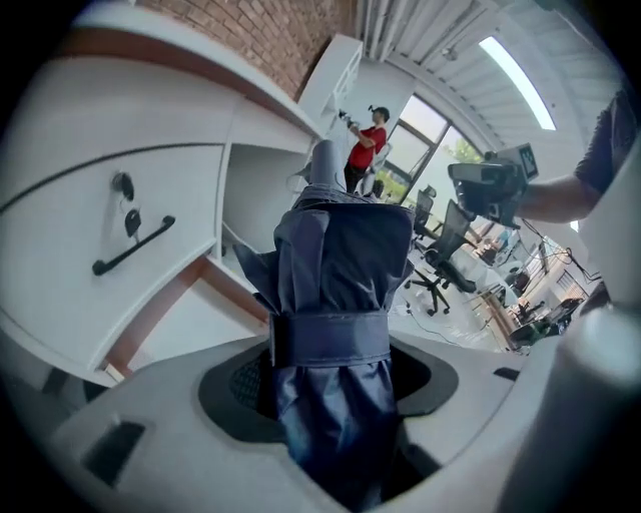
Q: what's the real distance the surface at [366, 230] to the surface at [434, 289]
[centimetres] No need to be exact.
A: about 171 cm
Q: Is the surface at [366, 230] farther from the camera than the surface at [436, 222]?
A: no
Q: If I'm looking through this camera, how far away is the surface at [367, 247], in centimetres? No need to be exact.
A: about 8 cm
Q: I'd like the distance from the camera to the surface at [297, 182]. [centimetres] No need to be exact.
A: about 68 cm
